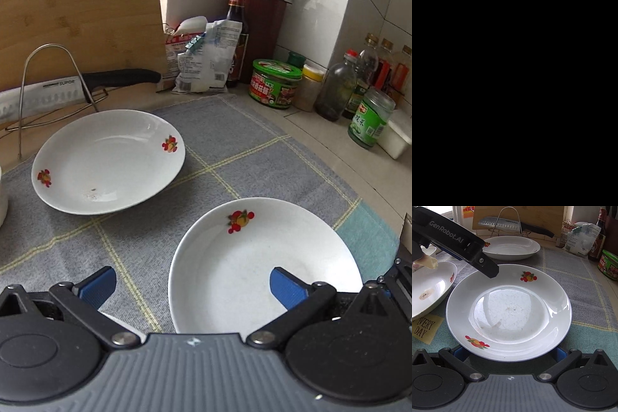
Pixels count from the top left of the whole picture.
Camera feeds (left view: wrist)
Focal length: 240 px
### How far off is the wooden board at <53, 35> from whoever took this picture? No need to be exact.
209 mm.

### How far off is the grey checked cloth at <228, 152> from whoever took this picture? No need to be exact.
314 mm.

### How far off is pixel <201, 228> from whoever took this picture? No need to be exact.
203 mm.

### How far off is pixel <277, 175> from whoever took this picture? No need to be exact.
299 mm.

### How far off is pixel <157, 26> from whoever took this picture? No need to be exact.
301 mm.

